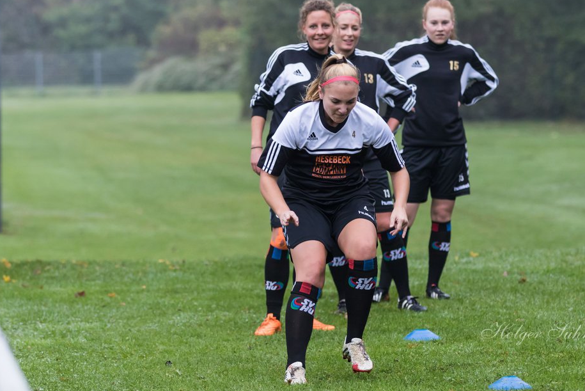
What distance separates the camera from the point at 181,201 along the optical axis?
39.2 m

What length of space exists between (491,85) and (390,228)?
16.3 ft

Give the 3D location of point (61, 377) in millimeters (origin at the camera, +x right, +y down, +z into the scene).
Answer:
(-1323, 1041, 12112)

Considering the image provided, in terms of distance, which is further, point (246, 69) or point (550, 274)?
point (246, 69)

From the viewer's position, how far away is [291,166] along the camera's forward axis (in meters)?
11.8

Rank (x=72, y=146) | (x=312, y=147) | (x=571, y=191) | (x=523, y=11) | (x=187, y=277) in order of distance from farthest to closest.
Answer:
(x=523, y=11), (x=72, y=146), (x=571, y=191), (x=187, y=277), (x=312, y=147)

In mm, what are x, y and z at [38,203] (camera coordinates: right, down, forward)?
(-4738, 143, 39465)

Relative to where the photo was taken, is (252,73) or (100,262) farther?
(252,73)

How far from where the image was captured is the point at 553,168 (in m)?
46.7

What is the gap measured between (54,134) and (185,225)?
32.0 metres

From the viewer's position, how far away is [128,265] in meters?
21.5

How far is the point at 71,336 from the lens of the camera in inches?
575

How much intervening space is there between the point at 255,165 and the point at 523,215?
22026mm

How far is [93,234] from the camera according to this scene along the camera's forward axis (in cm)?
3250

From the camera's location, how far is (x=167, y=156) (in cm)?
5334

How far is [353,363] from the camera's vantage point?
11.6m

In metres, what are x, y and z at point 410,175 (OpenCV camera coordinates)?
(0.91, -0.15, 16.27)

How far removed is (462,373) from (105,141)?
49495 millimetres

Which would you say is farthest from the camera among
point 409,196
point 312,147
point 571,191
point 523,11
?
point 523,11

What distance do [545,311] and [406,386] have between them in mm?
4181

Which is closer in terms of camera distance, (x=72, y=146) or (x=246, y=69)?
(x=72, y=146)

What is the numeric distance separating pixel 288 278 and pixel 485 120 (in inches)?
2284

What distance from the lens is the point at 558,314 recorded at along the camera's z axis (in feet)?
49.0
